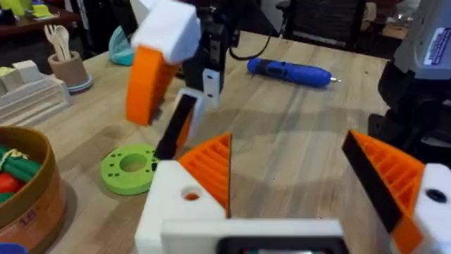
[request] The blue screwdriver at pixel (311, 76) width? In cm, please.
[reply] 4.0
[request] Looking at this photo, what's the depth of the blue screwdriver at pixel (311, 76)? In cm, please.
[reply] 60.6
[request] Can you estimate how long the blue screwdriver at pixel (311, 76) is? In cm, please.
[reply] 23.9
